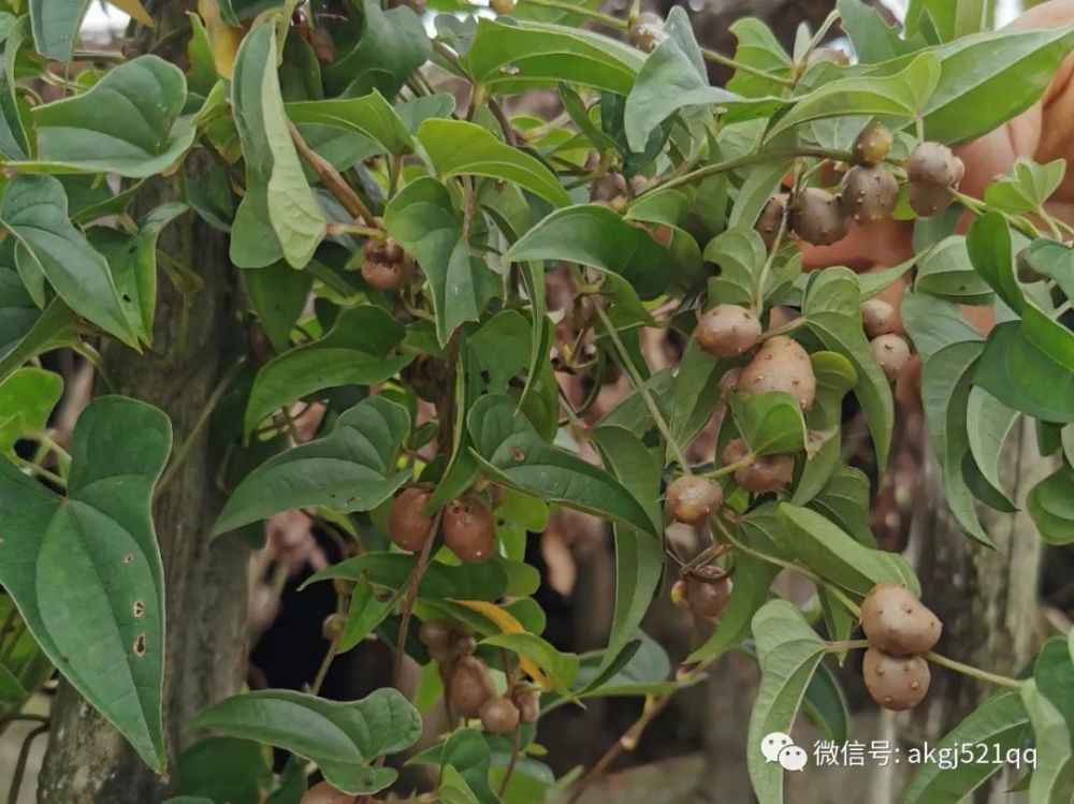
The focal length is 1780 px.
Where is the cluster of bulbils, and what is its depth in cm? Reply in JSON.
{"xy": [868, 190], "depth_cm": 38.5}
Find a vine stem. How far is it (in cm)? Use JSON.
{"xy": [857, 613], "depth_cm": 38.1}
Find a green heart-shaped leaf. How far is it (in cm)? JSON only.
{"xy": [323, 730], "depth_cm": 42.3}
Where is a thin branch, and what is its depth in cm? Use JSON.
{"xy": [750, 162], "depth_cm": 39.0}
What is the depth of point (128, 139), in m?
0.37
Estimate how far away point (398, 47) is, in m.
0.43
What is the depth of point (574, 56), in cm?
39.2
